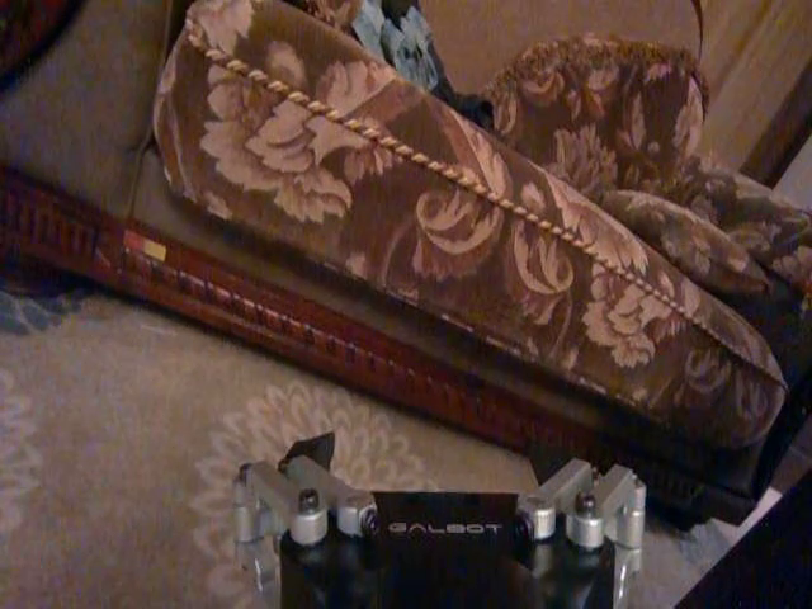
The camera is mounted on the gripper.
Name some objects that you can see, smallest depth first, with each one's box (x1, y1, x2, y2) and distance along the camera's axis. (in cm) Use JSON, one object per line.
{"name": "beige floral carpet", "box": [0, 291, 737, 608], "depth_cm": 57.8}
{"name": "brown floral sofa", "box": [0, 0, 812, 520], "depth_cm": 66.8}
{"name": "floral throw pillow", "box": [600, 190, 769, 294], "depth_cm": 96.8}
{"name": "blue cloth", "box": [353, 0, 440, 91], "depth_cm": 101.6}
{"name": "floral throw pillow", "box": [483, 37, 707, 198], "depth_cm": 125.0}

